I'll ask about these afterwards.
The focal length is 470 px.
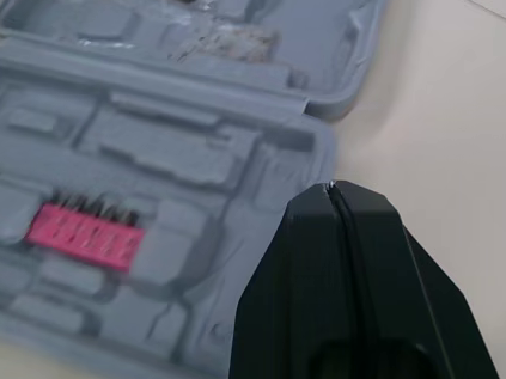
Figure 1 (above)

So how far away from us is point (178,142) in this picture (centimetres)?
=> 21.6 cm
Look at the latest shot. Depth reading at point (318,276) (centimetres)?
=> 6.6 cm
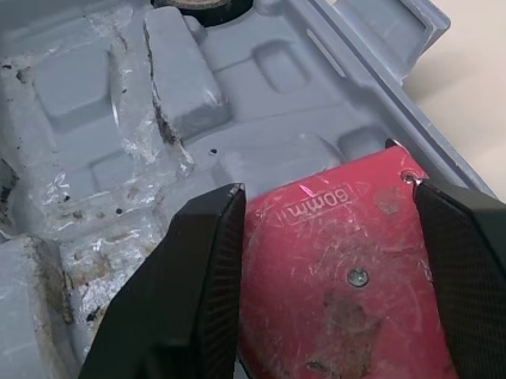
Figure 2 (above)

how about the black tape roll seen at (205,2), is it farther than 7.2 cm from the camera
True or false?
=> true
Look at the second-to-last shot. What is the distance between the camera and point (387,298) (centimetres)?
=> 6.2 cm
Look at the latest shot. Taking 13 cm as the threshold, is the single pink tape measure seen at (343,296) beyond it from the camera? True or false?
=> false
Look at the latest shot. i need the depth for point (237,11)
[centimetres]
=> 17.7 cm
